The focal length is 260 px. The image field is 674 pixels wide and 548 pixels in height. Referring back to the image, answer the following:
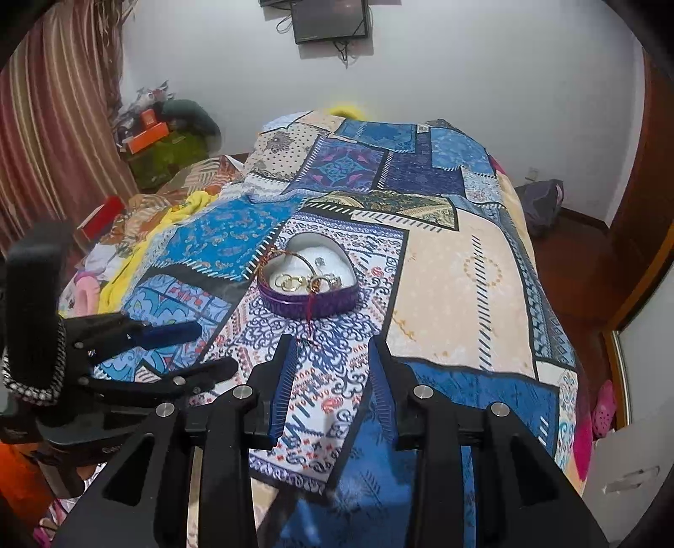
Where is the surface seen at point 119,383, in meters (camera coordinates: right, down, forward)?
(-0.112, 0.056, 0.098)

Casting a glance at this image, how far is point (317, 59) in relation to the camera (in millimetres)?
1070

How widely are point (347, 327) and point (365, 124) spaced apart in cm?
80.7

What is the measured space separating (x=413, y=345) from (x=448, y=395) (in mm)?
60

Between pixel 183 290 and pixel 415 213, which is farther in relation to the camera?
pixel 415 213

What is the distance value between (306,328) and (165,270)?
0.237 metres

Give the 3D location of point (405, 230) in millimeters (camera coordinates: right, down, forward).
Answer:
(106, -66, 346)

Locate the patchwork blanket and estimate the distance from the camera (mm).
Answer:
[446, 270], 295 mm

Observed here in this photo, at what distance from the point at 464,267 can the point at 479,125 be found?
1365 millimetres

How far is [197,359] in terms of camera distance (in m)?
0.237

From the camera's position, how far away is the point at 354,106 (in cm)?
125.1

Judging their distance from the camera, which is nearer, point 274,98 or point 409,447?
point 409,447

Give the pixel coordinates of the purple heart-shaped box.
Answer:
[330, 303]

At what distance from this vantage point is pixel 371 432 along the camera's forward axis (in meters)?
0.156

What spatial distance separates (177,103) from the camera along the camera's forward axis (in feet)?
3.894

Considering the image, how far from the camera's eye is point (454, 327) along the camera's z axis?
0.235 meters

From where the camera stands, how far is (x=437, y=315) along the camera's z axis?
0.249 metres

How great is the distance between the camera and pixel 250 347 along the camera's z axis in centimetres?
23.1
